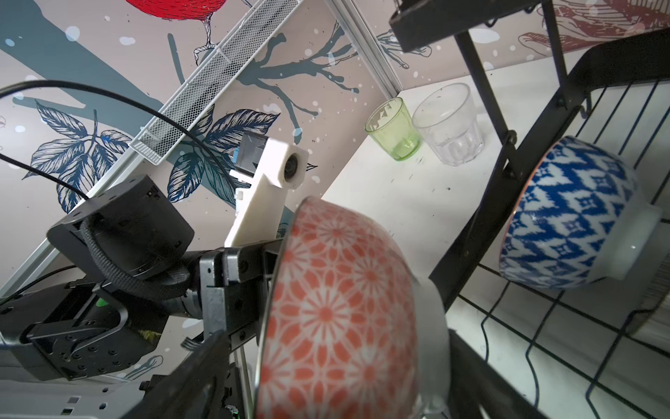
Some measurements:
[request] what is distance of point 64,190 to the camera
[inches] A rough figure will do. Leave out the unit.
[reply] 18
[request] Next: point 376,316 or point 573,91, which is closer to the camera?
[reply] point 376,316
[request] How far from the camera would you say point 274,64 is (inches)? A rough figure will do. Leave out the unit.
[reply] 23
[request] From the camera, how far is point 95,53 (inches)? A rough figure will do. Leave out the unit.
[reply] 17
